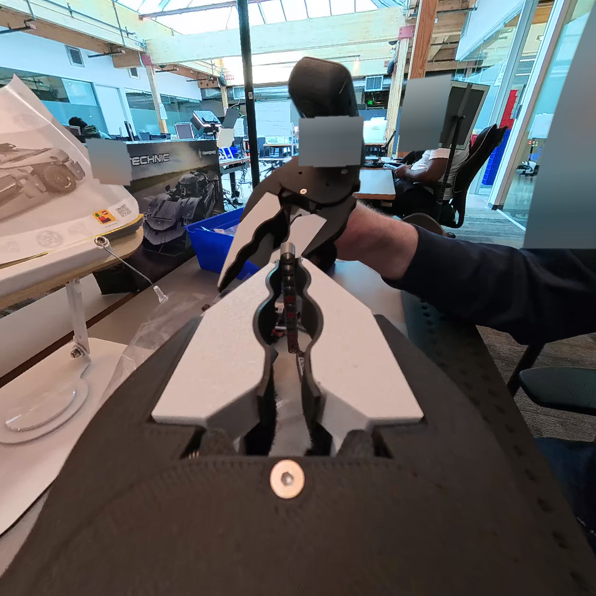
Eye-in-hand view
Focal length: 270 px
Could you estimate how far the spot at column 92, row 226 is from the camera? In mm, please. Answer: 277
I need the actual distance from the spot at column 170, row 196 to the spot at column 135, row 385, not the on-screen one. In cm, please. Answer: 62
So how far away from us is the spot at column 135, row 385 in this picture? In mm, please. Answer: 70
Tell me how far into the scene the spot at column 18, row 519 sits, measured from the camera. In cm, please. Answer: 22
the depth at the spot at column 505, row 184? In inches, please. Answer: 142
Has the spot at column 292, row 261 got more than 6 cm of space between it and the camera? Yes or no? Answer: Yes
